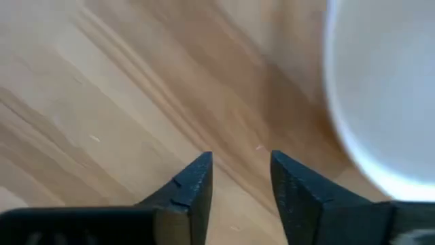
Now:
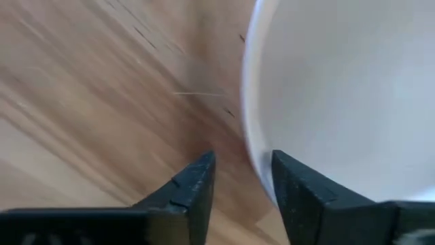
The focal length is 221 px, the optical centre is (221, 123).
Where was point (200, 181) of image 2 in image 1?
on the gripper
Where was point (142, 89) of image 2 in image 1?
[232, 57]
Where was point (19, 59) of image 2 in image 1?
[148, 34]
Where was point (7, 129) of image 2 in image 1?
[132, 88]
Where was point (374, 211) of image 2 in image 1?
on the gripper
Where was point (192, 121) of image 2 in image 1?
[270, 86]
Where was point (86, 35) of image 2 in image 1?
[195, 14]
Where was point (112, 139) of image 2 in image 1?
[204, 100]
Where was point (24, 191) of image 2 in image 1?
[134, 141]
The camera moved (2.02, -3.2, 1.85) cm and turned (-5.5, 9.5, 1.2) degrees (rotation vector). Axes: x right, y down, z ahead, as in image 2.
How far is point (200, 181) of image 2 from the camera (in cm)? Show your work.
Match in image 1: it moves with the camera, so can't triangulate
Depth by eye ≈ 7.3 cm
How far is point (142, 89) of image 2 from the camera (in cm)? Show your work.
Match in image 1: (232, 57)
Lens distortion: small
With the camera's turn undone = (232, 57) rotated by (5.5, -9.5, -1.2) degrees = (193, 33)
Shift in y = 33 - 89 = -56 px
Pixels from centre = 33 - 123 = -90 px
Depth = (focal length · move down - pixels from centre · move ahead) / shift = (221 · (-3.2) - (-90) · 1.85) / (-56) = (-707.2 - (-166.5)) / (-56) = -540.7 / (-56) = 9.7 cm
